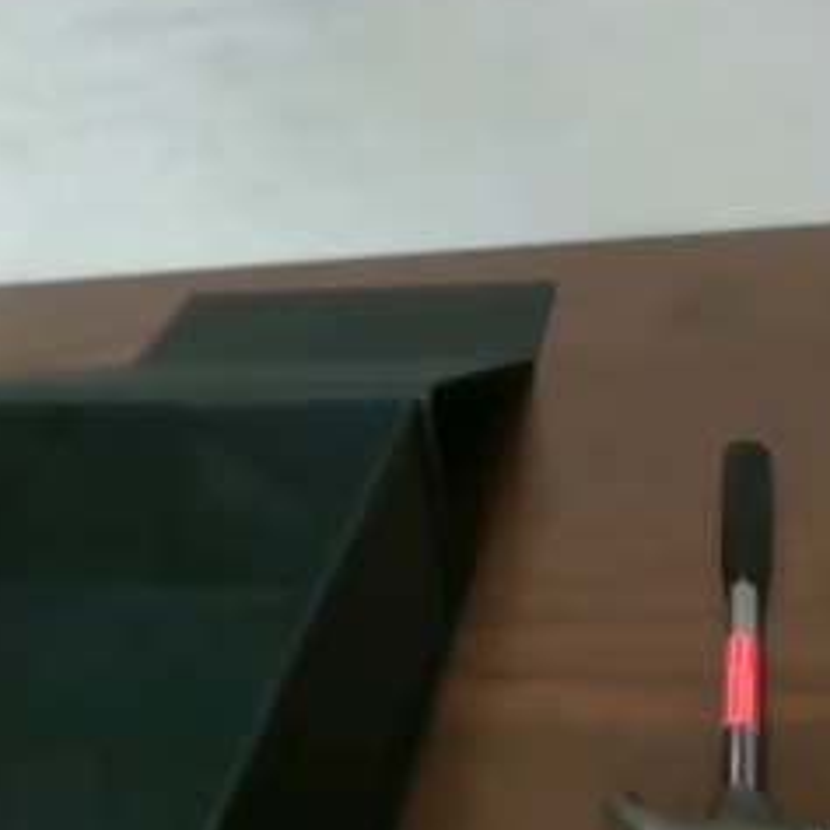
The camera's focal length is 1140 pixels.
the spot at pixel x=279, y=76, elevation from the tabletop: 10.4 cm
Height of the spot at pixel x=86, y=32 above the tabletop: 13.7 cm
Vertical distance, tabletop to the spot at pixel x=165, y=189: 4.7 cm
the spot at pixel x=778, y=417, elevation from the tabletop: 0.0 cm
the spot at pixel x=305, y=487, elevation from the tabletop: 5.2 cm
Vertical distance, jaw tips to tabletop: 16.7 cm
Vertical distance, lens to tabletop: 24.5 cm
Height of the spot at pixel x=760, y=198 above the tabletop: 1.6 cm
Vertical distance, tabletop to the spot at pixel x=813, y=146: 4.2 cm
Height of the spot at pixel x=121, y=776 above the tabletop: 0.0 cm
